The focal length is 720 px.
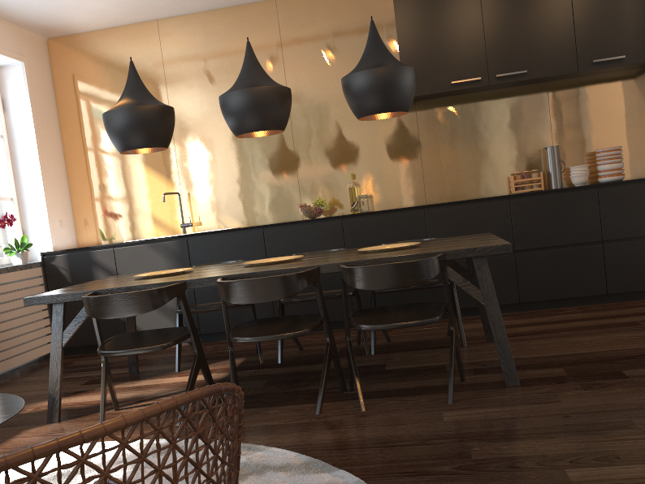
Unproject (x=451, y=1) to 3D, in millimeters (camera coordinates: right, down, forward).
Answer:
(979, -1830, 5575)

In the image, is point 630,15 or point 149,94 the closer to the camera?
point 149,94

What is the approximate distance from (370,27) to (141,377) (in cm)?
262

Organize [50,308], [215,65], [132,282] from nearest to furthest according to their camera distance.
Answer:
[132,282]
[50,308]
[215,65]

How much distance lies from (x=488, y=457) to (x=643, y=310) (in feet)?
9.46

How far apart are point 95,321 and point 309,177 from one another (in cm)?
300

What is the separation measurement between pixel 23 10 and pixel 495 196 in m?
3.98

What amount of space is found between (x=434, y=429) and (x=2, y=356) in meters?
3.67

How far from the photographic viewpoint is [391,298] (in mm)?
5540

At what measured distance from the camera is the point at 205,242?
5.72 meters

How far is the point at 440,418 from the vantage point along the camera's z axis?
9.95ft

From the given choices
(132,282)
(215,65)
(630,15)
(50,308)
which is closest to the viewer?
(132,282)

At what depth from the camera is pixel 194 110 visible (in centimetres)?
639

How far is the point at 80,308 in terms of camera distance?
590 cm

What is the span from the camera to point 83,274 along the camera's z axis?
5880mm

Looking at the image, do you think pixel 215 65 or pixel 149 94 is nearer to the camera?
pixel 149 94

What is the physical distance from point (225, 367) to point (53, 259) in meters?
2.13

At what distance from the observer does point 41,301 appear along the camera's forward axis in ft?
12.2

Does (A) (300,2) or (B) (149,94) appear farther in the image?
(A) (300,2)

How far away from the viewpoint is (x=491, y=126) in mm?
6047

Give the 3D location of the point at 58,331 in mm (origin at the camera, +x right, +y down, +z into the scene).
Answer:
(-1402, 477, 3779)

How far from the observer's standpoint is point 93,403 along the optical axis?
410 cm

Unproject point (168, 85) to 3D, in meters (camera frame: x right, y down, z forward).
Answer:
(-1.36, -1.38, 6.41)
